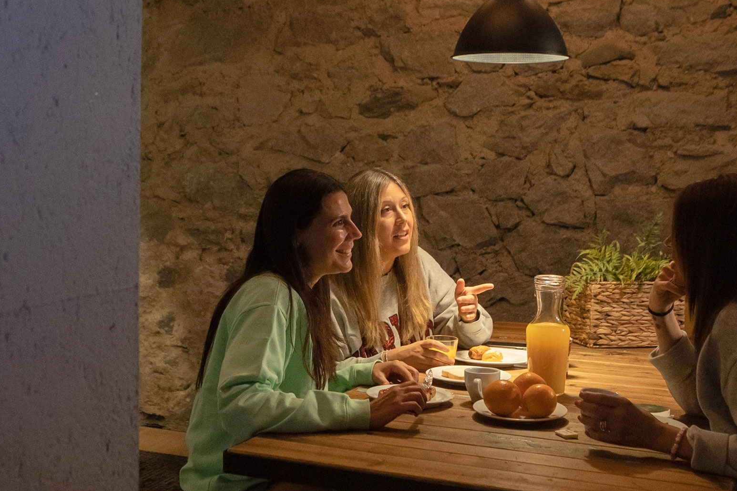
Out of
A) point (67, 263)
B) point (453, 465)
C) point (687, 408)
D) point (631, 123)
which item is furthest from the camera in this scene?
point (631, 123)

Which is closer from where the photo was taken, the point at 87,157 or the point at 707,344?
the point at 87,157

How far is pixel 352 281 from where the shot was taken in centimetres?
276

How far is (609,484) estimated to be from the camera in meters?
1.67

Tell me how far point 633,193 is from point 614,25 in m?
0.60

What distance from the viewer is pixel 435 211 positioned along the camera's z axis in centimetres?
406

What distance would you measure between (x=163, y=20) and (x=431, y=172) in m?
1.34

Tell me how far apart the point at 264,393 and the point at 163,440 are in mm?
2555

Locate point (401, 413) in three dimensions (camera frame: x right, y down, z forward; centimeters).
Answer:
(6, 31, 197)

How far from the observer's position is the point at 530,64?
3.83 metres

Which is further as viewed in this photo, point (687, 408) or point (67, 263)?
point (687, 408)

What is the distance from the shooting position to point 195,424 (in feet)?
6.95

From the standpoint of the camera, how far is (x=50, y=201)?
982 millimetres

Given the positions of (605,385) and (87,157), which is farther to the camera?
(605,385)

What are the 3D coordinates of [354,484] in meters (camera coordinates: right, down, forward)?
(-0.03, 0.38, 1.72)

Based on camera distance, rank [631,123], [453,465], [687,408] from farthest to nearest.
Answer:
1. [631,123]
2. [687,408]
3. [453,465]

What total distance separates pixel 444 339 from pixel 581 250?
0.99m

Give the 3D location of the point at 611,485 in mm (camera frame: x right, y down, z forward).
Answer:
(365, 361, 1669)

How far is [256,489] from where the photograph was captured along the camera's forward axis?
6.59ft

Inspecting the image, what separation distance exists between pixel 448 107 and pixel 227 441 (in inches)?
87.9

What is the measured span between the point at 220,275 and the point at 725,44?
6.93 ft

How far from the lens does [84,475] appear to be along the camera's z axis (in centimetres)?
105

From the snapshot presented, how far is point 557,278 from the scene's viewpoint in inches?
91.7
